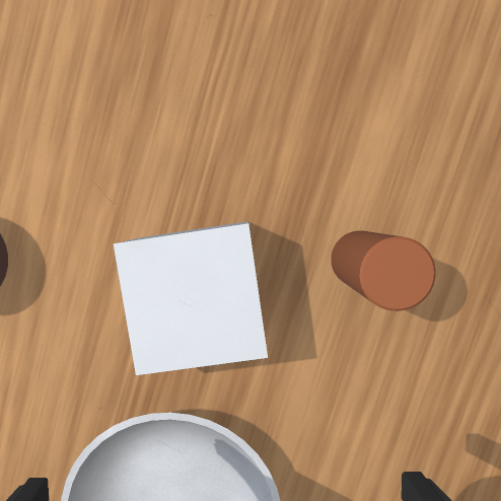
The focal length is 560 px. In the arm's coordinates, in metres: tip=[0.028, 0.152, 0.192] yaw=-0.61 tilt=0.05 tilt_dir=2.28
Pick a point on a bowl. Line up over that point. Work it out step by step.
Bowl: at (170, 498)
Going straight down, the gripper lands at: (232, 375)
Error right in the picture ≈ -0.029 m
Error up in the picture ≈ -0.057 m
Picture right, in the arm's axes = (cos(yaw), sin(yaw)) = (cos(-0.61), sin(-0.61)) = (0.820, -0.573)
Picture up, in the arm's axes = (-sin(yaw), cos(yaw)) = (0.573, 0.820)
Move = error right × picture right + error up × picture up = -0.029 × (0.820, -0.573) + (-0.057) × (0.573, 0.820) = (-0.056, -0.030) m
New position = tip + move = (0.028, 0.152) + (-0.056, -0.030) = (-0.028, 0.122) m
Distance to move = √((-0.056)² + (-0.030)²) = 0.064 m
Lined up before moving (within 0.02 m)? 0.064 ≥ 0.02, so no
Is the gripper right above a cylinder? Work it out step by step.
Cylinder: at (384, 269)
Going straight down, the gripper lands at: (232, 375)
Error right in the picture ≈ 0.051 m
Error up in the picture ≈ 0.053 m
Picture right, in the arm's axes = (cos(yaw), sin(yaw)) = (cos(-0.61), sin(-0.61)) = (0.820, -0.573)
Picture up, in the arm's axes = (-sin(yaw), cos(yaw)) = (0.573, 0.820)
Move = error right × picture right + error up × picture up = 0.051 × (0.820, -0.573) + 0.053 × (0.573, 0.820) = (0.072, 0.014) m
New position = tip + move = (0.028, 0.152) + (0.072, 0.014) = (0.100, 0.166) m
Distance to move = √(0.072² + 0.014²) = 0.073 m
Lined up (within 0.02 m)? 0.073 ≥ 0.02, so no
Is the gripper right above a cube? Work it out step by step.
Cube: at (191, 298)
Going straight down, the gripper lands at: (232, 375)
Error right in the picture ≈ -0.013 m
Error up in the picture ≈ 0.042 m
Picture right, in the arm's axes = (cos(yaw), sin(yaw)) = (cos(-0.61), sin(-0.61)) = (0.820, -0.573)
Picture up, in the arm's axes = (-sin(yaw), cos(yaw)) = (0.573, 0.820)
Move = error right × picture right + error up × picture up = -0.013 × (0.820, -0.573) + 0.042 × (0.573, 0.820) = (0.013, 0.042) m
New position = tip + move = (0.028, 0.152) + (0.013, 0.042) = (0.041, 0.194) m
Distance to move = √(0.013² + 0.042²) = 0.044 m
Lined up (within 0.02 m)? 0.044 ≥ 0.02, so no
